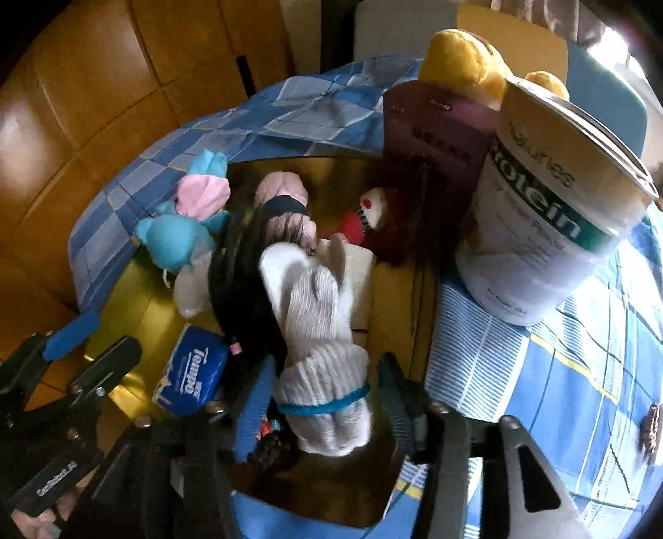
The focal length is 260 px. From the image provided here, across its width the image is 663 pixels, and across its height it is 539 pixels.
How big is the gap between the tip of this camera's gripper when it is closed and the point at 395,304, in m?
0.084

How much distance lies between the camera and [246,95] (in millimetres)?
885

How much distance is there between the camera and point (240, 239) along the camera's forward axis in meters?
0.169

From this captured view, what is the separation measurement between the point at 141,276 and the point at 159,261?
1.77 inches

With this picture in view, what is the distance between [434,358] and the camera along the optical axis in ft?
0.548

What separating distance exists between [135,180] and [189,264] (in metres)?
0.494

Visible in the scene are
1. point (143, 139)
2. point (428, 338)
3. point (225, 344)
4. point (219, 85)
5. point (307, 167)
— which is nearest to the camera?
point (428, 338)

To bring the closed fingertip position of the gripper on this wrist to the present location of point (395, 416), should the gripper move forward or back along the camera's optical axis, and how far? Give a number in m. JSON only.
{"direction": "back", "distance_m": 0.043}

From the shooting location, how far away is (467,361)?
0.162m

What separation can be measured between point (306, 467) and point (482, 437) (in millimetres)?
126

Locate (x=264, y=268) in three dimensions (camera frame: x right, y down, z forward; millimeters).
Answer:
(-33, -11, 133)

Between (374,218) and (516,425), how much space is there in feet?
0.574

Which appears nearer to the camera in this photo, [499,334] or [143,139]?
[499,334]

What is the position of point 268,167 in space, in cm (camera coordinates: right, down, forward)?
(-6.5, -13.9, 26.1)

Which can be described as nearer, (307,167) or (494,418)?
(494,418)

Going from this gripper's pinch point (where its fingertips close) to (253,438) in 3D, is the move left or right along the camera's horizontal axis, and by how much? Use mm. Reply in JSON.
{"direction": "left", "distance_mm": 28}

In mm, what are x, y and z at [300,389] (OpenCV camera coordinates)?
(-11, 43, 105)

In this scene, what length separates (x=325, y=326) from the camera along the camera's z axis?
4.68 inches

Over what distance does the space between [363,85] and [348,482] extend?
71.4 centimetres

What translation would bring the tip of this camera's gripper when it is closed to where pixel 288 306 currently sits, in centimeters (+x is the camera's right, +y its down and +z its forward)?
(-2.0, -2.8, 0.1)

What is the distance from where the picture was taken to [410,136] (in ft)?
0.619

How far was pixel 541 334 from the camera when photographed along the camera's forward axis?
0.537 ft

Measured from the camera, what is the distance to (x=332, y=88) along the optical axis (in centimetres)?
50.2

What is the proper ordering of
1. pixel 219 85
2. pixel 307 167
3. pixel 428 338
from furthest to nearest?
pixel 219 85 > pixel 307 167 > pixel 428 338

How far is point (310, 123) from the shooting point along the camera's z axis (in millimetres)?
395

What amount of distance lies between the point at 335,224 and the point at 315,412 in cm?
18.5
